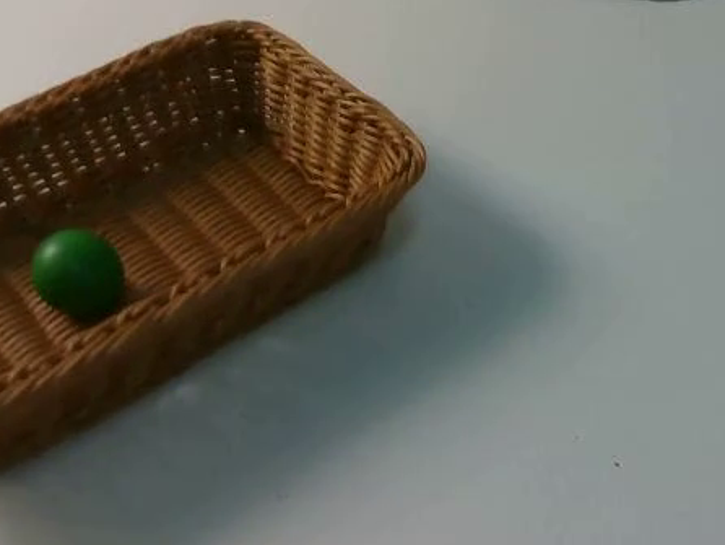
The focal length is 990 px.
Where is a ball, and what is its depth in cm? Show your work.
Position in the image: (77, 272)
Opposite edges: (52, 309), (108, 241)
Apparent span = √((108 − 52)² + (309 − 241)²) = 88 px
True span ≈ 4.3 cm
Depth = focal length × true span / apparent span = 990 × 4.3 / 88 = 48.4 cm
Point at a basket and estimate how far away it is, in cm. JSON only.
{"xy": [337, 90], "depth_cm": 54.4}
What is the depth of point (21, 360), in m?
0.49
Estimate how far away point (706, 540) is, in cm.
42.4
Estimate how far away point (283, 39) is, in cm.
57.9
